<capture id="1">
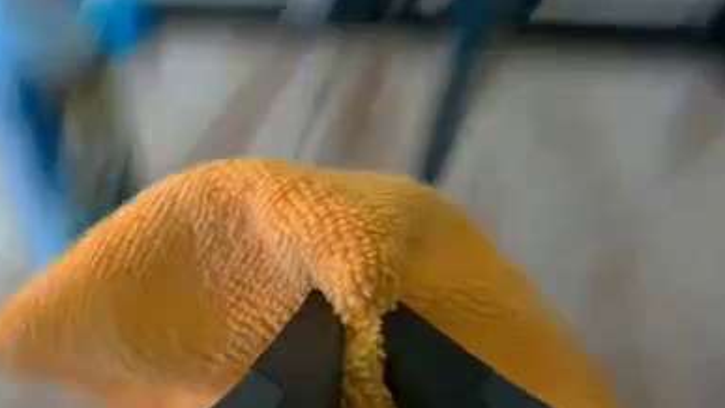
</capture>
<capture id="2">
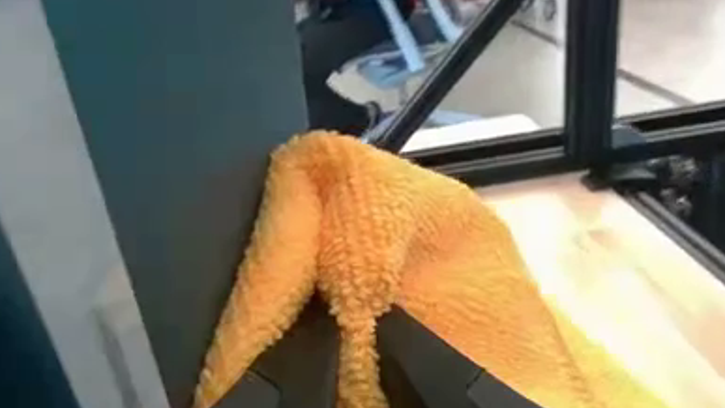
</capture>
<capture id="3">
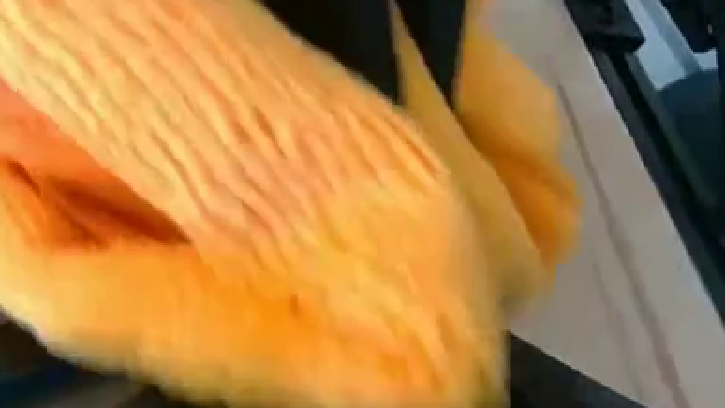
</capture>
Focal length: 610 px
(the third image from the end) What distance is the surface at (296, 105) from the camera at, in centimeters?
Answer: 57.0 cm
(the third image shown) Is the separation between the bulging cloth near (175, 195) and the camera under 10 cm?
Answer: Yep
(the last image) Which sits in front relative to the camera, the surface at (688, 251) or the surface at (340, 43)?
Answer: The surface at (340, 43)
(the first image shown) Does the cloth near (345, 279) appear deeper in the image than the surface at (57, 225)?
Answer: Nope
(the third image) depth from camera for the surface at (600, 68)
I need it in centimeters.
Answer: 19.9 cm
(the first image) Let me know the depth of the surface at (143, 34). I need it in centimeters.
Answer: 71.2 cm
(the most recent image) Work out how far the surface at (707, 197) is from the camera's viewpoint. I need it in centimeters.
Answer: 18.4 cm
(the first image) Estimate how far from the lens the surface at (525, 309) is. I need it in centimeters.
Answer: 11.9 cm
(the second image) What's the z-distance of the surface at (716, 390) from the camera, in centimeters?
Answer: 36.5 cm
